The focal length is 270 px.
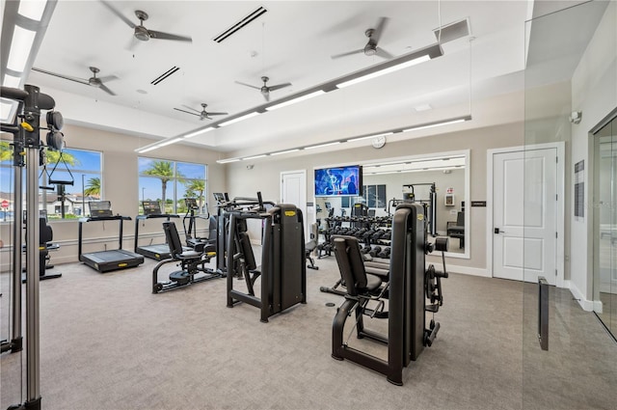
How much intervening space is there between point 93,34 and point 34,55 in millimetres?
1652

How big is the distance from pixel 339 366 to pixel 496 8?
4671 millimetres

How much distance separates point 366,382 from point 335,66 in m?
4.93

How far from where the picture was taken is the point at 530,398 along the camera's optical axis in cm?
200

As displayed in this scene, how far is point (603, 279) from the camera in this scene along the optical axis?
2.90 m

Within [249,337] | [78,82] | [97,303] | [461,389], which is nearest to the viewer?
[461,389]

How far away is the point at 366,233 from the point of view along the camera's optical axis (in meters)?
6.46

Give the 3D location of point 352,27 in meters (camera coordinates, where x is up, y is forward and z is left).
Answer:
(2.62, 3.91, -0.65)

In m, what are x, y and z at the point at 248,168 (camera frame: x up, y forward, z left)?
(1.36, 9.88, 2.24)

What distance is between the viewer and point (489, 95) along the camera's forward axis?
5168 mm

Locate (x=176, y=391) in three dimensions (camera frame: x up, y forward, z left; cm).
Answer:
(-144, 206, 102)

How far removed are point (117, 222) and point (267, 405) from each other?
25.0ft

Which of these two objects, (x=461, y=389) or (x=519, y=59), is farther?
(x=519, y=59)

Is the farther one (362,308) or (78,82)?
(78,82)

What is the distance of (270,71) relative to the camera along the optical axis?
5188mm

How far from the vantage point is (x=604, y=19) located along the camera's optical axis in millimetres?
2377

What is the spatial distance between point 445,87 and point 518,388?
480 centimetres

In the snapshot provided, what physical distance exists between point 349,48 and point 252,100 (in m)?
3.08

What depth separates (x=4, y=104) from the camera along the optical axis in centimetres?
251

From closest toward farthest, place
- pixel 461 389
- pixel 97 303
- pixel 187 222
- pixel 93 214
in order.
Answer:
pixel 461 389 < pixel 97 303 < pixel 93 214 < pixel 187 222

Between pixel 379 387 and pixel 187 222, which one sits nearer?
pixel 379 387

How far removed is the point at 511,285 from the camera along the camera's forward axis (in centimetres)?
471

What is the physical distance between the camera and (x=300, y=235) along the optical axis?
12.1ft
